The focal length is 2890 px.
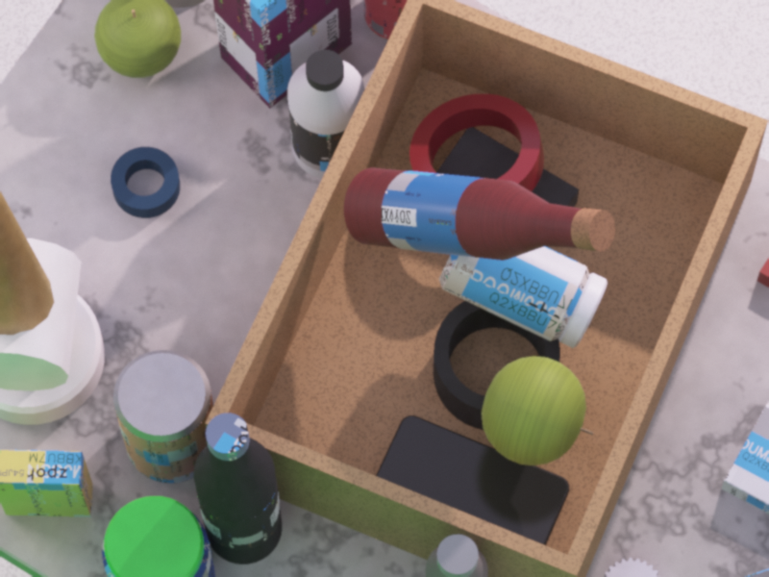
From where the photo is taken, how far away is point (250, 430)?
2.162m

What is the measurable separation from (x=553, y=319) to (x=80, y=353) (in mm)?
376

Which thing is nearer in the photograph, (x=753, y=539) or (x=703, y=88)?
(x=753, y=539)

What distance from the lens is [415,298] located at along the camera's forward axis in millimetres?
2325

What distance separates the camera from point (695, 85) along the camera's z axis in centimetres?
325.6

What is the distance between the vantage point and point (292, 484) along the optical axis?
2.214 metres

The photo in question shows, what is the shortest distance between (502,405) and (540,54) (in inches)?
11.80

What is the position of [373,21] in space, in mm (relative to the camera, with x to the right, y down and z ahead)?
(-9, -221, 2394)

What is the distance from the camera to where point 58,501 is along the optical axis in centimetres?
222.6

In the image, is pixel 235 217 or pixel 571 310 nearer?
pixel 571 310

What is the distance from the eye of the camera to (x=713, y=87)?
10.677 feet

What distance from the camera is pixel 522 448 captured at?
85.42 inches

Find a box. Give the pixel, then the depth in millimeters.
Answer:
(45,483), 2185 millimeters

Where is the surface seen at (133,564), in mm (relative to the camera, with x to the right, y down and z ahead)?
(-187, 204, 2144)

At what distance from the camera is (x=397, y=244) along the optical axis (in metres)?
2.207

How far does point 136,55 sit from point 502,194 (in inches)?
15.06

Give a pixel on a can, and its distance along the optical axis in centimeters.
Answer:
(163,413), 217.8 centimeters

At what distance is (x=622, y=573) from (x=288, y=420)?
0.950 feet

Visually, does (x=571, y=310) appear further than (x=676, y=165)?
No
